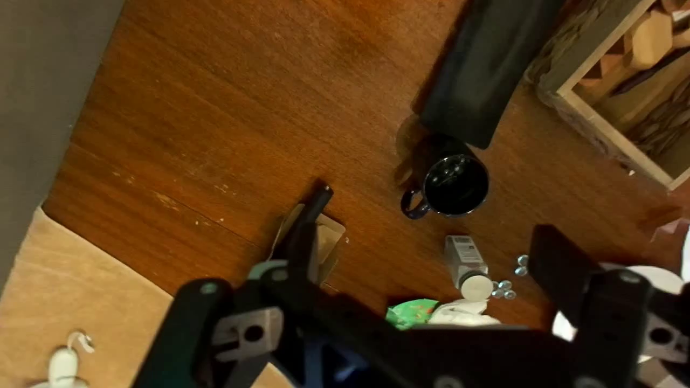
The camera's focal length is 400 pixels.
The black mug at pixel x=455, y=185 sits 51.7 cm from the camera.
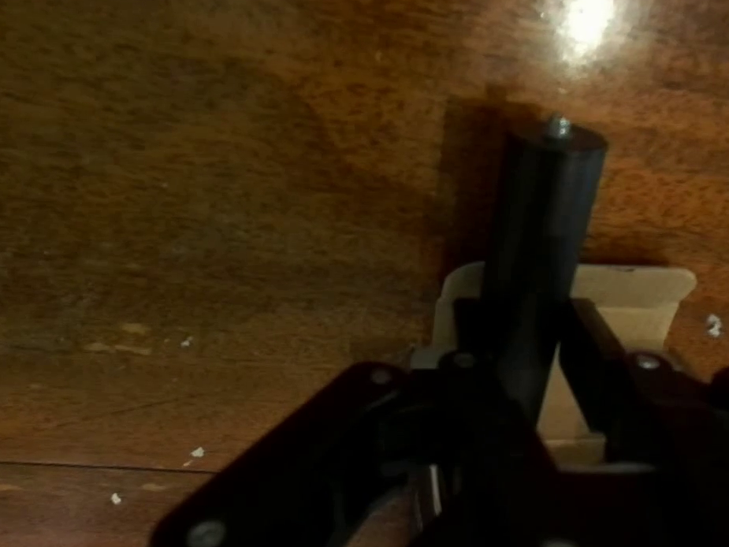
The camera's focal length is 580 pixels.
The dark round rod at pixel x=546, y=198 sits 14.0 cm from the camera.
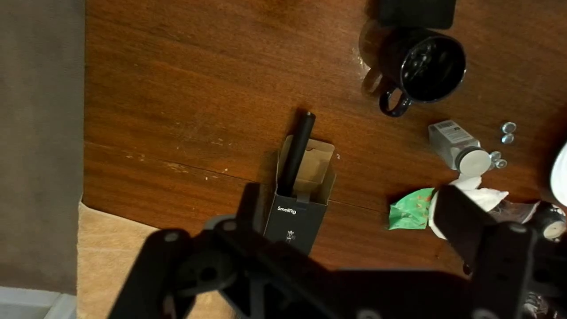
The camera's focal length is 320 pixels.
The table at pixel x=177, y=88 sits 49.4 cm from the camera.
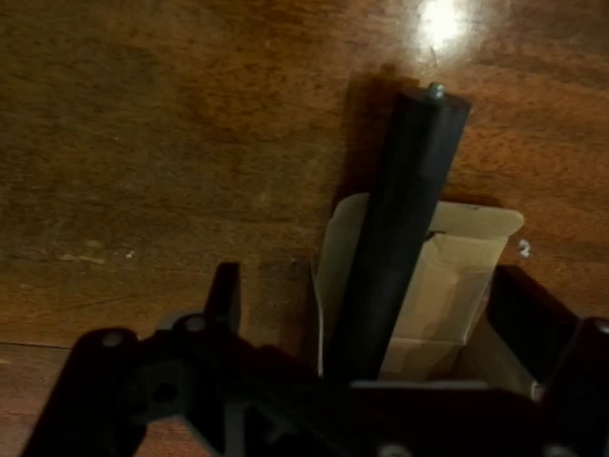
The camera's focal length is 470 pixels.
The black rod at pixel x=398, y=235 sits 17.8 cm from the camera.
